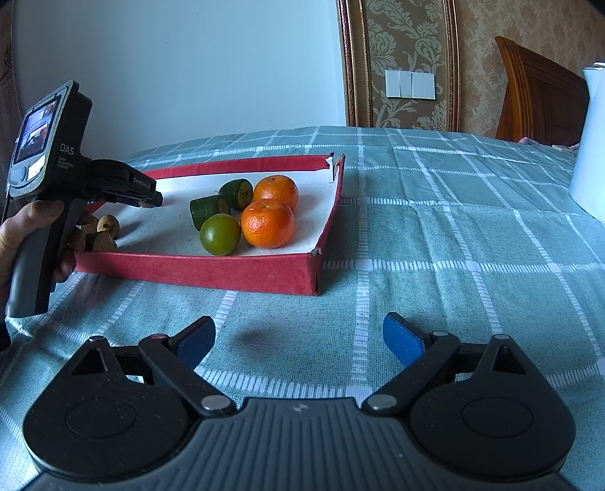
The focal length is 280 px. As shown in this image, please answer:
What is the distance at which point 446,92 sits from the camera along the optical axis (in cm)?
73.4

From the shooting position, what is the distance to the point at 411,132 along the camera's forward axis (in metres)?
0.543

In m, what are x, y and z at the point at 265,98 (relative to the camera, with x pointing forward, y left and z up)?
(0.791, 0.109, 0.480)

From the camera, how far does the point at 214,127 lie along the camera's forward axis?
32.58 inches

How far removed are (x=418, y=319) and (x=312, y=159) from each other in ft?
0.741

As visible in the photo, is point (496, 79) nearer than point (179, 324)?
No

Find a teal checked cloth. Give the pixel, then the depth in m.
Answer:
[454,234], 0.227 m

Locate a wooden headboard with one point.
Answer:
[537,98]

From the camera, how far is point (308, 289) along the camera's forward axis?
0.182 m

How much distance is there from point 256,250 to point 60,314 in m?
0.197

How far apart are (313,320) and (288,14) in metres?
0.892

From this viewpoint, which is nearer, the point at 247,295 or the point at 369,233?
the point at 247,295

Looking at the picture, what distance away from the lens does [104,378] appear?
5.5cm

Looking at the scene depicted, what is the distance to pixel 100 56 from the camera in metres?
0.609

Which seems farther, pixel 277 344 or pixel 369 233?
pixel 369 233

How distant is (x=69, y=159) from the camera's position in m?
0.160

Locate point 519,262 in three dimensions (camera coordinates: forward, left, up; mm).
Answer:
(187, -186, -9)

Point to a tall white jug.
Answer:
(590, 144)

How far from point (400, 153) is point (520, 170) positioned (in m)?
0.218

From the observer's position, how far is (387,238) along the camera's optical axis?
233mm

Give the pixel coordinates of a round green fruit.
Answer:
(220, 234)
